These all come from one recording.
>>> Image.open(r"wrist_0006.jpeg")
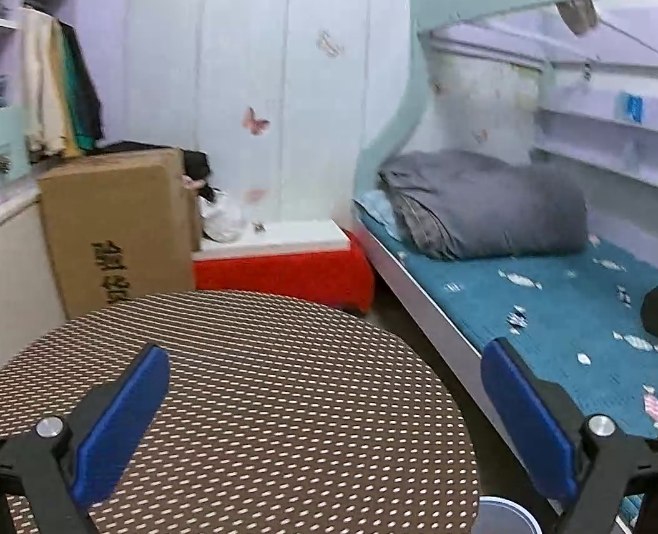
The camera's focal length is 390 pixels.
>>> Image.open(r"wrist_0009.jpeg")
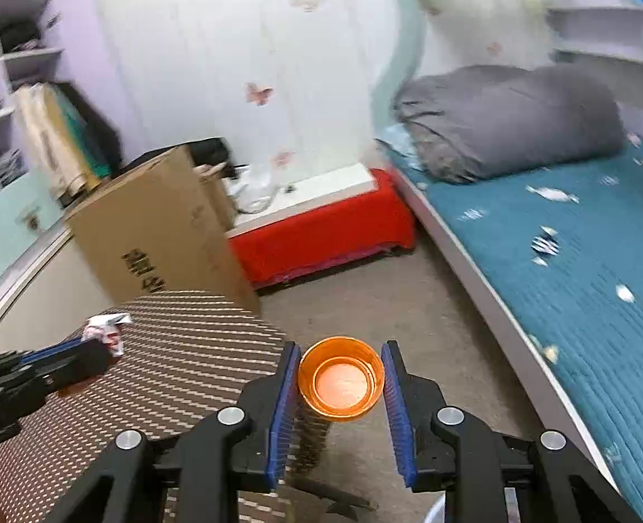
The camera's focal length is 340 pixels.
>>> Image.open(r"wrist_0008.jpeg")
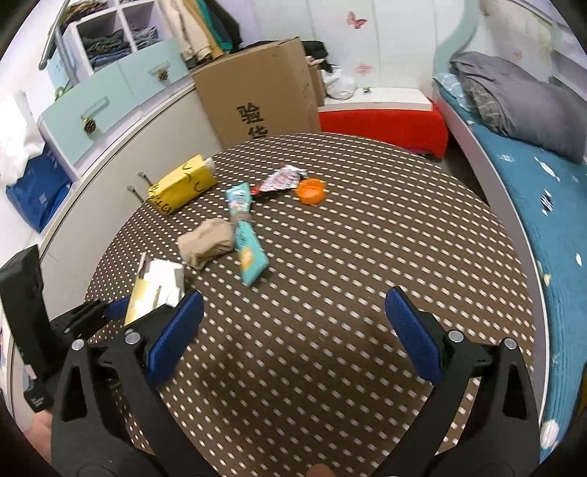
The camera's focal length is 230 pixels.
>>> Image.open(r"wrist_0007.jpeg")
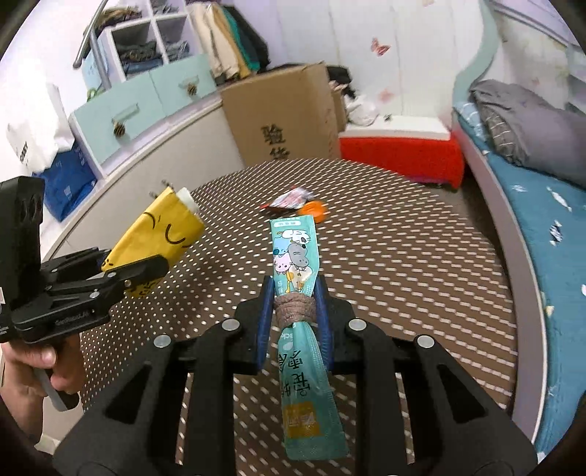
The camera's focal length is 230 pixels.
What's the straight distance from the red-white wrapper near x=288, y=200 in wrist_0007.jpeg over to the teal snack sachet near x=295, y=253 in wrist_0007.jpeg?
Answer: 17 cm.
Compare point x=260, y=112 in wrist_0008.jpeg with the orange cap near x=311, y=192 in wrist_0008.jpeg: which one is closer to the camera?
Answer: The orange cap near x=311, y=192 in wrist_0008.jpeg.
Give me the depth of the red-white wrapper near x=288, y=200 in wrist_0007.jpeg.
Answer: 29 cm.
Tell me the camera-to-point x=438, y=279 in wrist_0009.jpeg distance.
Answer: 137 cm.
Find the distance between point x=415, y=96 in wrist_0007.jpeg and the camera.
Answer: 116 cm.
